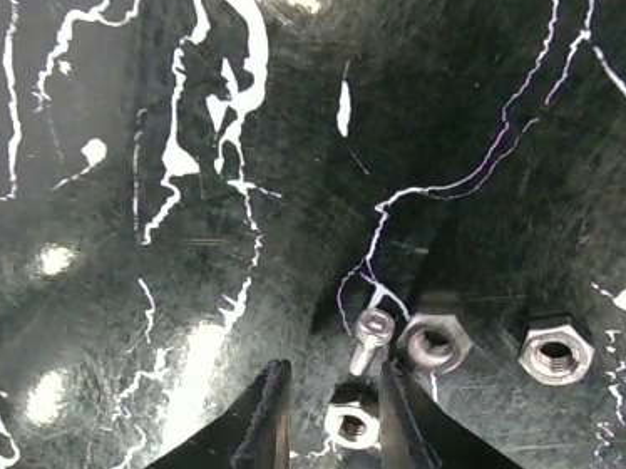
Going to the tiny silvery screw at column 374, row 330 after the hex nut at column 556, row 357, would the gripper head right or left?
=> Left.
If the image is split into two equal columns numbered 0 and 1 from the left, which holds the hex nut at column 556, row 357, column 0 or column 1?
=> Column 1.
